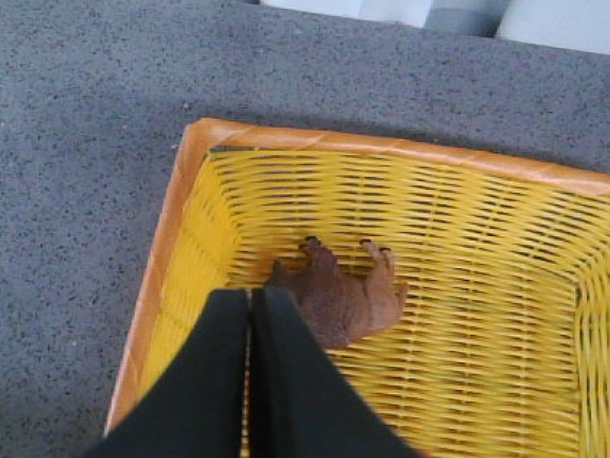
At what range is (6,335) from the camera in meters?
0.412

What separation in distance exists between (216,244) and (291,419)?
1.136 feet

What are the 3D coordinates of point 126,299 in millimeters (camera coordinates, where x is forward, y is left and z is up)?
(428, 107, -42)

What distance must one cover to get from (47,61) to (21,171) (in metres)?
0.089

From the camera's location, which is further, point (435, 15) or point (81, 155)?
point (435, 15)

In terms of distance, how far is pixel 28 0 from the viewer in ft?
1.662

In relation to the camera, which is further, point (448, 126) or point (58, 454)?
point (448, 126)

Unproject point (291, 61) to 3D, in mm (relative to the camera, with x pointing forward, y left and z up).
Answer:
(511, 9, 121)

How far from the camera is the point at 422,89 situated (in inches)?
20.23

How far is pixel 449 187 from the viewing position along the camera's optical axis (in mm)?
426

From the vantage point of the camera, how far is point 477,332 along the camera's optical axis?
435 millimetres

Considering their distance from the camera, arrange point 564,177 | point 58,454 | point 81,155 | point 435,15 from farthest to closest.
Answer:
point 435,15 > point 81,155 > point 564,177 > point 58,454

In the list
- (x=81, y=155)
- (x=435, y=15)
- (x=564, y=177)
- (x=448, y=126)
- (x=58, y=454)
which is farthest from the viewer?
(x=435, y=15)

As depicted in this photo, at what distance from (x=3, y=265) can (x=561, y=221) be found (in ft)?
1.099

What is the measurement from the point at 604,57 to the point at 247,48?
265 mm

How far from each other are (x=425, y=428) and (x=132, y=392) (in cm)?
16.5

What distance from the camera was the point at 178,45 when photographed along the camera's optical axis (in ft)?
1.658

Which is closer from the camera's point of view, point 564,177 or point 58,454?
point 58,454

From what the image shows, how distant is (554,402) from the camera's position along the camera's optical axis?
42.4cm

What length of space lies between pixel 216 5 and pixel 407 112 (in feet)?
0.538

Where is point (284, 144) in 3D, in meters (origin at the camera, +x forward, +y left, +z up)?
(0.411, 0.012, 0.049)

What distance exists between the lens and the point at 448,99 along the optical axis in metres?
0.513

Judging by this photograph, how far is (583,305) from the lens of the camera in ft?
1.461
